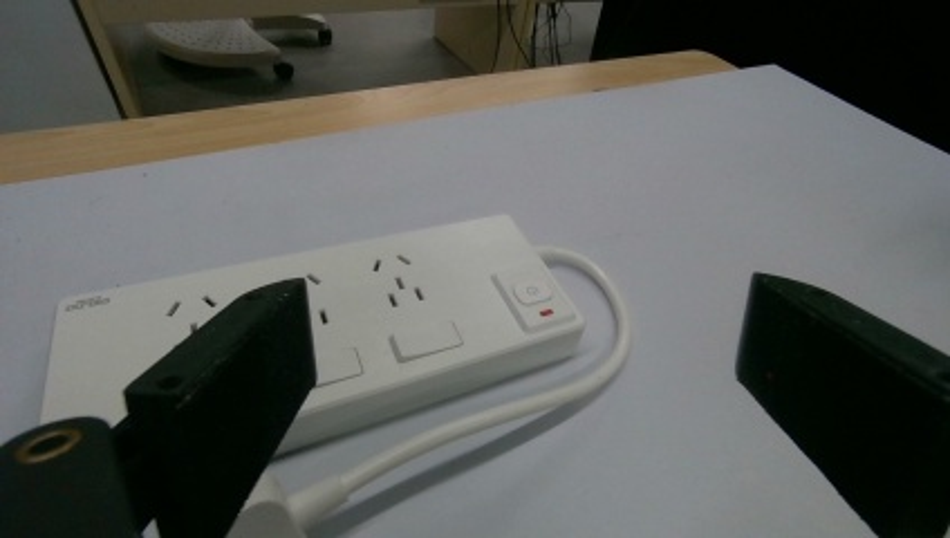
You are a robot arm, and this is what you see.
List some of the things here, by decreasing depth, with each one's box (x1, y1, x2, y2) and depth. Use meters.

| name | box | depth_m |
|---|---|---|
| white office chair | [146, 16, 332, 81] | 1.535 |
| white power strip | [43, 215, 585, 453] | 0.218 |

